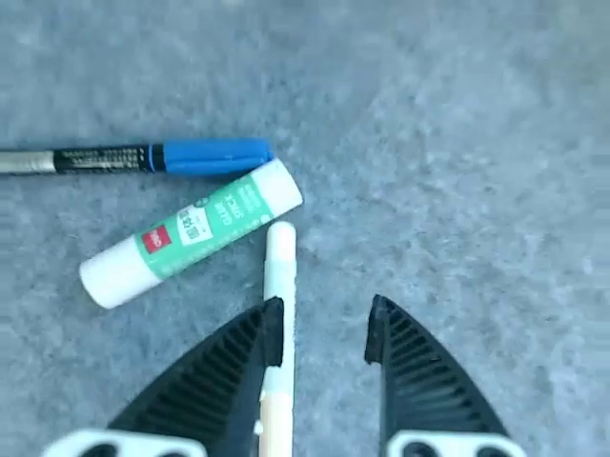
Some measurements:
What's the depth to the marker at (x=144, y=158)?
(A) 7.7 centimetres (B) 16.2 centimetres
B
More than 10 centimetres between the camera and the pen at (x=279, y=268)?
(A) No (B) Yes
B
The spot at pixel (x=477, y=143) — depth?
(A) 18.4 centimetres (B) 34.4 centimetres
A
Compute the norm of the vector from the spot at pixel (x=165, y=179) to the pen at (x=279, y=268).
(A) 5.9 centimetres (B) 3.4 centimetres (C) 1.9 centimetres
A
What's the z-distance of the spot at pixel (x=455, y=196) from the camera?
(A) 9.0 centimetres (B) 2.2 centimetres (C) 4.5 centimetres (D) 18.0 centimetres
D
